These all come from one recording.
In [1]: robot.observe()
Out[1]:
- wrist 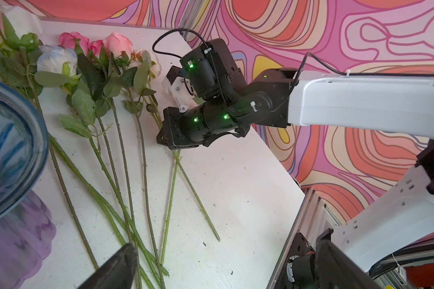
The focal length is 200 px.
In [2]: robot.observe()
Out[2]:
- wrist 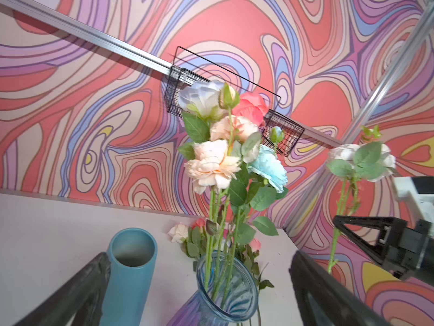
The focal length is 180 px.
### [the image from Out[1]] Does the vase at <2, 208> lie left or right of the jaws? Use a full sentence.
In the photo, the vase at <2, 208> is found to the left of the gripper.

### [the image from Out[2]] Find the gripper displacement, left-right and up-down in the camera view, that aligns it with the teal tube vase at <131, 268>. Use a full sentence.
To line the gripper up with the teal tube vase at <131, 268>, it should move 88 millimetres to the left and 143 millimetres down.

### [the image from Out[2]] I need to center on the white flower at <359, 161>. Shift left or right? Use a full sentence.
With the gripper as reference, the white flower at <359, 161> sits to the right.

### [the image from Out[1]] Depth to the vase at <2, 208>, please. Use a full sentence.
The camera is separated from the vase at <2, 208> by 100 millimetres.

